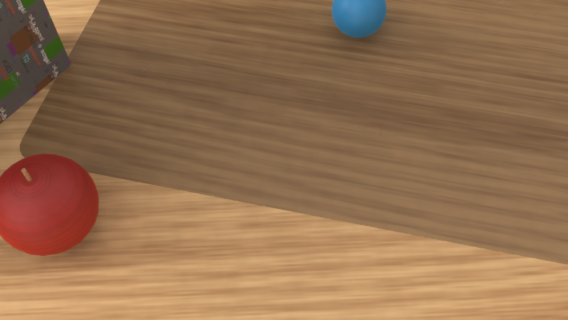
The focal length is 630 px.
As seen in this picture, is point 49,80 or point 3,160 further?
point 49,80

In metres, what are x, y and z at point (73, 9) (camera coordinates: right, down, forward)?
(-0.178, -0.127, 0.535)

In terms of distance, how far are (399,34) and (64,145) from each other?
274 millimetres

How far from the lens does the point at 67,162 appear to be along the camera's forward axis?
0.389 metres

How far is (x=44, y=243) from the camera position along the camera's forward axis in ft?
1.226

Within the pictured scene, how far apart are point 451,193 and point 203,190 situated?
16.8 cm

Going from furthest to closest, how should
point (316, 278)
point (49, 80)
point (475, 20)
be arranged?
point (475, 20) > point (49, 80) > point (316, 278)

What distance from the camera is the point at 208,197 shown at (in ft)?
1.413

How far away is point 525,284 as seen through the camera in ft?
1.286

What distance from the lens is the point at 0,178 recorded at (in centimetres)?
38.1

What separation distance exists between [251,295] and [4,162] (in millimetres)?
205

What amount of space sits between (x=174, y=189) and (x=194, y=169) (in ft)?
0.067

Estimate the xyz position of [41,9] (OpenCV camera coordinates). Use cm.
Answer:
(-17.1, -10.6, 44.6)

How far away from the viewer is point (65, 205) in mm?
372

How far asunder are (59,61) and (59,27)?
0.170ft

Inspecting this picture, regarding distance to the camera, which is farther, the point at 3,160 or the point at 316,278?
the point at 3,160

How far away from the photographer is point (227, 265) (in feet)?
1.320

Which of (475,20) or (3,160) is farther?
(475,20)

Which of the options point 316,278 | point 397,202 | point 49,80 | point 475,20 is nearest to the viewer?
point 316,278

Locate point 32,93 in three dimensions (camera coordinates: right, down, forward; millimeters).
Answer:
(-190, -51, 479)

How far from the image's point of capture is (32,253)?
38.4cm

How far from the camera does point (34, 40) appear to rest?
45.5 cm

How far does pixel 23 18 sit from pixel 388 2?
288 mm
